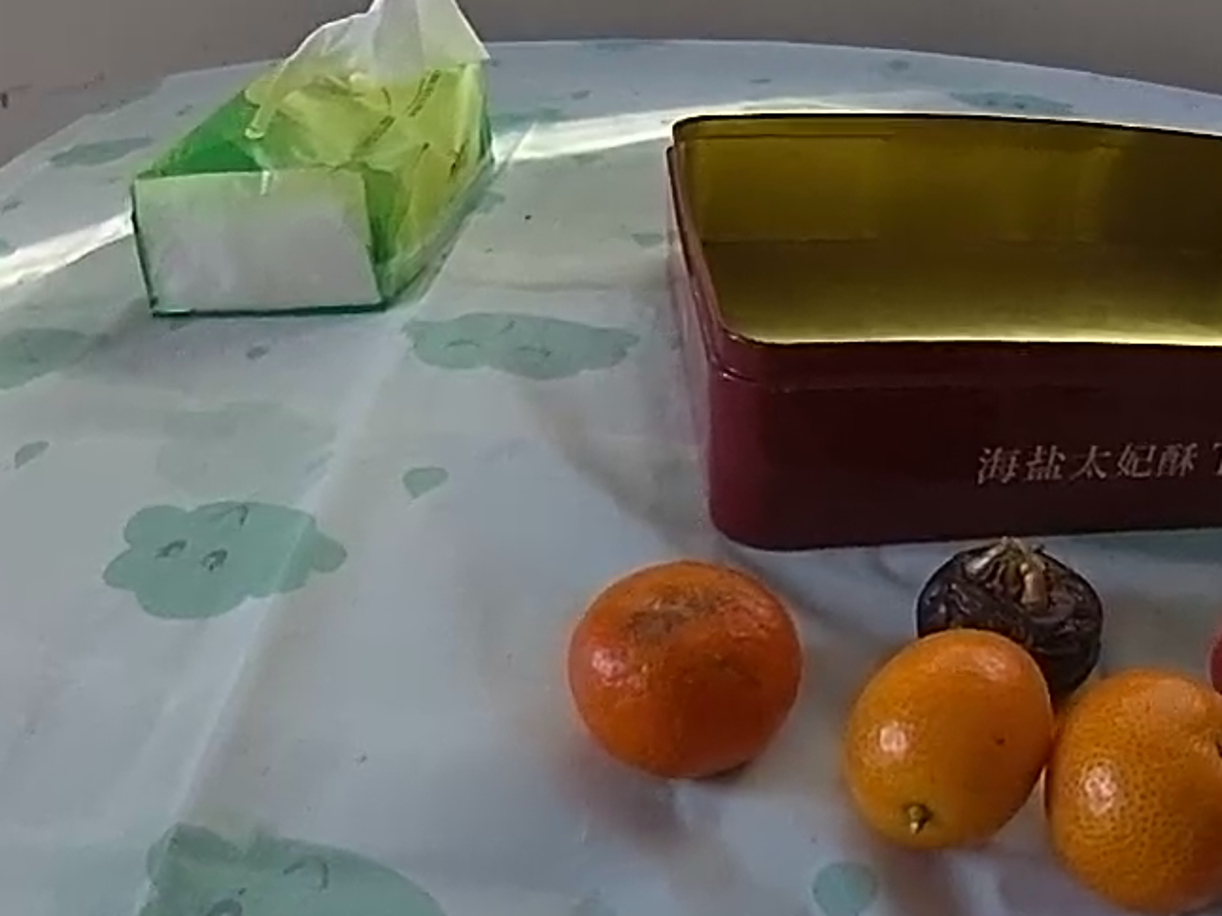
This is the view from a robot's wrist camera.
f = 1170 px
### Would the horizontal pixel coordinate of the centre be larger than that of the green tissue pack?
yes

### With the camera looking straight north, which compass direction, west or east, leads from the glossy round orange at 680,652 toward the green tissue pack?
west

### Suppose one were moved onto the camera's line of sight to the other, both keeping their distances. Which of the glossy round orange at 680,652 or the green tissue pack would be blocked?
the green tissue pack

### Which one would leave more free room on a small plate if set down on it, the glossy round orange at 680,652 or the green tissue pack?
the glossy round orange

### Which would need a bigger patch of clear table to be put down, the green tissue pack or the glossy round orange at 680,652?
the green tissue pack

